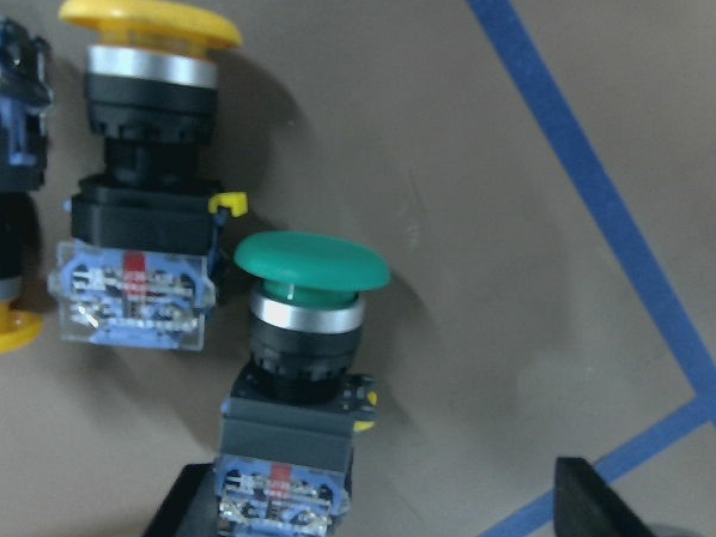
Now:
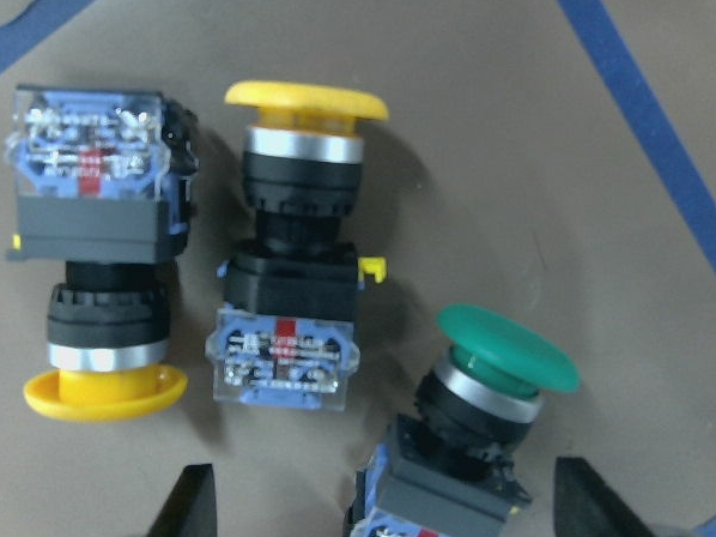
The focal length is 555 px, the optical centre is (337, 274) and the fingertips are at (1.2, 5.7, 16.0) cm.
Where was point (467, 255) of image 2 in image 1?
[342, 195]
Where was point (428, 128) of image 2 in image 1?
[296, 62]
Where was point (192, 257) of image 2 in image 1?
[50, 195]
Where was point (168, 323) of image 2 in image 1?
[18, 262]
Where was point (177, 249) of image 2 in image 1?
[27, 184]
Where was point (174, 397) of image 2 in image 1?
[26, 338]
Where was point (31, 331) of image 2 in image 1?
out of view
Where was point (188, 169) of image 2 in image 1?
[36, 98]
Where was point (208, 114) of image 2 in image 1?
[63, 43]
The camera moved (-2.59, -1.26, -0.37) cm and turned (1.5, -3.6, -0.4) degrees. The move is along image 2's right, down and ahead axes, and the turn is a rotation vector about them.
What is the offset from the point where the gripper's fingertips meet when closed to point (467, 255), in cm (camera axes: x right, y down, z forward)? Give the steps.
Match in image 1: (342, 195)
Lens distortion: small
With the camera's turn undone = (342, 195) rotated by (-1.5, 3.6, 0.4) degrees = (377, 210)
Shift in x = 377 - 467 = -90 px
Pixels from centre = 377 - 337 = 40 px
Depth = (focal length * move right - pixels from centre * move ahead) / shift = (555 * (-2.59) - 40 * (-0.37)) / (-90) = (-1437.45 - (-14.8)) / (-90) = -1422.65 / (-90) = 15.8 cm
Right of the camera = (x - centre x) * depth / focal length = (467 - 337) * 15.8 / 555 = 3.7 cm
Down from the camera = (y - centre y) * depth / focal length = (255 - 274) * 15.8 / 555 = -0.5 cm
Offset = (right, down, depth) - fingertips = (3.7, -0.5, 15.8) - (1.2, 5.7, 16.0) = (2.5, -6.2, -0.2) cm
If I closed now, would that point be between the fingertips? no
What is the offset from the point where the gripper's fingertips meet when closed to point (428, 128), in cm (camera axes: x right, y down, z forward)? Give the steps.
Match in image 1: (296, 62)
Lens distortion: small
With the camera's turn undone = (296, 62) rotated by (-1.5, 3.6, 0.4) degrees = (333, 79)
Shift in x = 333 - 428 = -95 px
Pixels from centre = 333 - 337 = -4 px
Depth = (focal length * move right - pixels from centre * move ahead) / shift = (555 * (-2.59) - (-4) * (-0.37)) / (-95) = (-1437.45 - 1.48) / (-95) = -1438.93 / (-95) = 15.1 cm
Right of the camera = (x - centre x) * depth / focal length = (428 - 337) * 15.1 / 555 = 2.5 cm
Down from the camera = (y - centre y) * depth / focal length = (128 - 274) * 15.1 / 555 = -4.0 cm
Offset = (right, down, depth) - fingertips = (2.5, -4.0, 15.1) - (1.2, 5.7, 16.0) = (1.3, -9.7, -0.9) cm
If I closed now, would that point be between the fingertips? no
